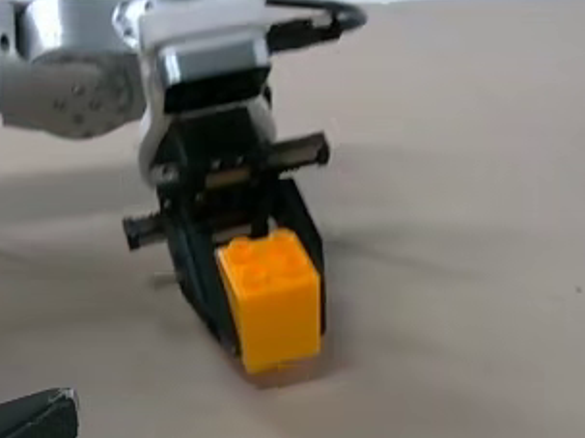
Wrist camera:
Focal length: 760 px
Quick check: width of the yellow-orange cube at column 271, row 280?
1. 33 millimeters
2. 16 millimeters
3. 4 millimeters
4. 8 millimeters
1. 33 millimeters
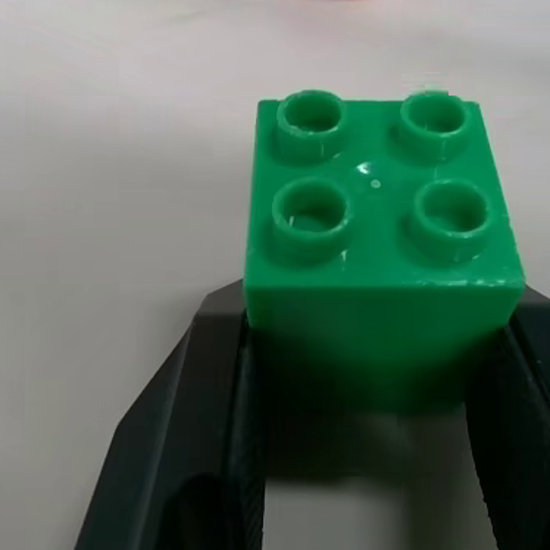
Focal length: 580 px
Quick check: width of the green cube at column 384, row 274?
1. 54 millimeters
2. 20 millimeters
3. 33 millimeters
3. 33 millimeters
